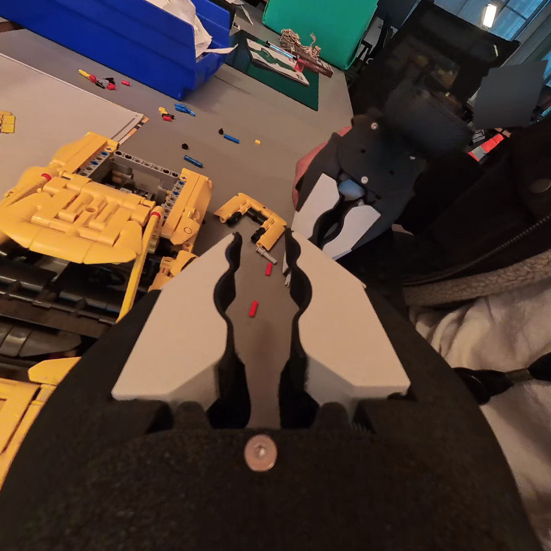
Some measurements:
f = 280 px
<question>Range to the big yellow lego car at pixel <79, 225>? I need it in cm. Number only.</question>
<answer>14.6</answer>
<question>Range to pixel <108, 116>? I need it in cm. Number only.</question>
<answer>31.9</answer>
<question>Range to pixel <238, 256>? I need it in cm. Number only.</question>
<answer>12.4</answer>
